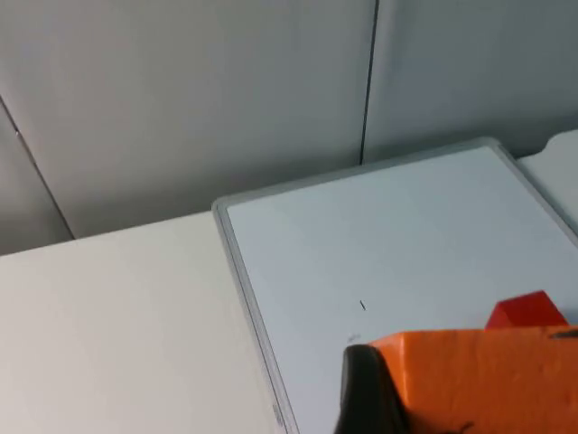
How far away does the red cube located at x=526, y=310 sit from the point where this was shot in m? Roughly is fine.
0.52 m
How far away does the grey partition wall located at x=227, y=100 sit from the point where this was shot in m? Roughly is fine.
0.63 m
Between the orange cube located at x=479, y=371 and point x=6, y=105, which is at greater depth?
Point x=6, y=105
Calculate the distance from the orange cube located at x=479, y=371 to the grey partition wall located at x=227, y=100. (Unit: m) Roughly is fine.
0.56 m
Find the distance between point x=114, y=121 and the camera. (Unit: m) Roughly is fine.
0.61 m
How far off is point x=200, y=27 from whoever took this picture in m? Roughly is fine.
0.56 m
